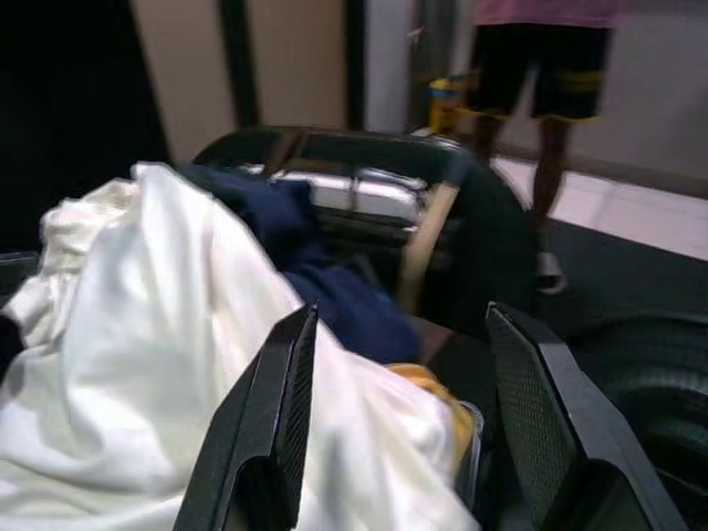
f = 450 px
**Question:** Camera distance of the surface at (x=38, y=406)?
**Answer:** 0.173 meters.

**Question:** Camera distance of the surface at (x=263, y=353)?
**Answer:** 0.089 meters.

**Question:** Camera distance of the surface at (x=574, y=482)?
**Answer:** 0.071 meters.

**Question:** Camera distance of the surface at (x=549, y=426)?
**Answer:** 0.078 meters.

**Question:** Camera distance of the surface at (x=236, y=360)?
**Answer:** 0.178 meters.

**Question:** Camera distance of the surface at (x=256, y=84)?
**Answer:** 0.893 meters.

